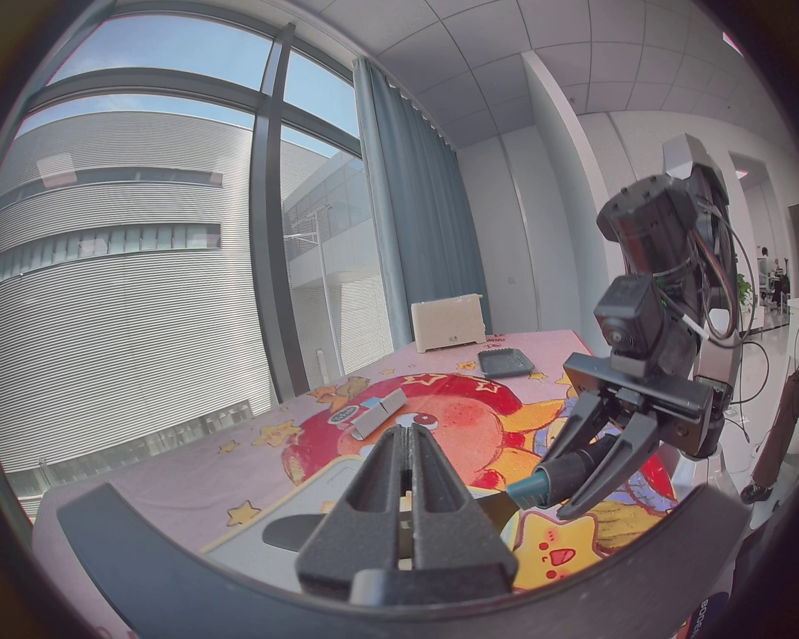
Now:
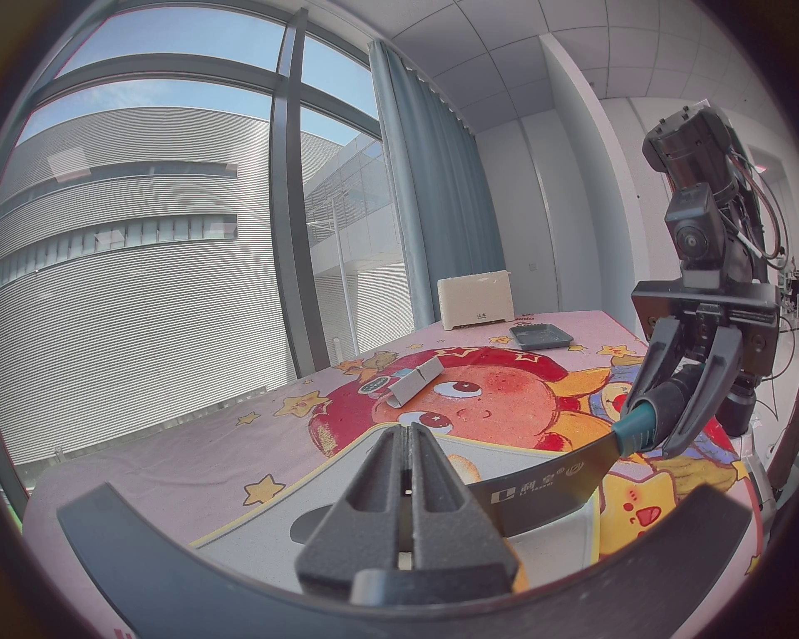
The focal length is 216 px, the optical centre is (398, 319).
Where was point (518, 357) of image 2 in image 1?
[479, 387]
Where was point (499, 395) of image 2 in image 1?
[453, 429]
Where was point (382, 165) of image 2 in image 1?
[362, 184]
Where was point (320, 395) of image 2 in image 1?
[293, 425]
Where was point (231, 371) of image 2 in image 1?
[212, 392]
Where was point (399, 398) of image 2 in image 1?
[361, 431]
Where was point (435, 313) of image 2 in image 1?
[412, 332]
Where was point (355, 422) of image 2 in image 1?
[322, 453]
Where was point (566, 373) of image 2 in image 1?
[519, 406]
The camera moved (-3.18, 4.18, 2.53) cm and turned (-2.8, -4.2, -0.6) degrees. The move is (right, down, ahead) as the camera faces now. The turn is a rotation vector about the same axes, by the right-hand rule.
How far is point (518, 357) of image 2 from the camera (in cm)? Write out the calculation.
In image 1: (479, 387)
Lens distortion: too large to triangulate
Estimated depth ≈ 33.8 cm
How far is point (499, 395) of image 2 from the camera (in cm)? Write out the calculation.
In image 1: (453, 429)
Lens distortion: too large to triangulate
Estimated depth ≈ 23.8 cm
